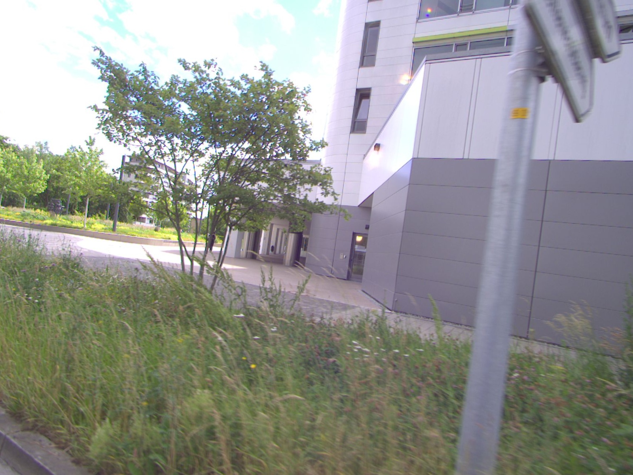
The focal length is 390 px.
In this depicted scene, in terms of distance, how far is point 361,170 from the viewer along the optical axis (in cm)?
1937

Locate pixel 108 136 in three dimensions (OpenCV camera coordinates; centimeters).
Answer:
(-289, -134, 550)

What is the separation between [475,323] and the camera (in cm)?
826

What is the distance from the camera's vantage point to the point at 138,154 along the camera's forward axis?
603 cm

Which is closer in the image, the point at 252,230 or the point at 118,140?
the point at 118,140

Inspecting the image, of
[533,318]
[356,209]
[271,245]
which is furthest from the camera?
[271,245]

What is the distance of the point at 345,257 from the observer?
19286 millimetres

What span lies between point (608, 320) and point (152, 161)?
8425 millimetres

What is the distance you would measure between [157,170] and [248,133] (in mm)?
1811

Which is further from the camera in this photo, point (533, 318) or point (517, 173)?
point (533, 318)

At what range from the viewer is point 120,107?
14.9 ft

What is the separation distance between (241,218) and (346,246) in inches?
505

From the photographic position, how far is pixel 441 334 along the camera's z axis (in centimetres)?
738

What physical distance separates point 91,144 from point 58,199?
39288 mm

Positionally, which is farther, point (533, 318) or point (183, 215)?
point (533, 318)

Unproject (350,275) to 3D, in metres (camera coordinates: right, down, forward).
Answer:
(1.70, 1.81, 19.29)

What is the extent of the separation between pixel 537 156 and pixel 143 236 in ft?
98.9

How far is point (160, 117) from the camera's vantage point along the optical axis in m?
5.01

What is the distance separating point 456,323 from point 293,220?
15.1 ft

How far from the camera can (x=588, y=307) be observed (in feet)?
24.2

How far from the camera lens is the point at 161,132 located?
15.5ft

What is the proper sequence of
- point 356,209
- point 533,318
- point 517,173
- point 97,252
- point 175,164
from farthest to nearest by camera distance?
point 356,209, point 97,252, point 533,318, point 175,164, point 517,173

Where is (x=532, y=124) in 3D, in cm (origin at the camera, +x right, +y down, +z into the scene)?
(98, -49, 177)
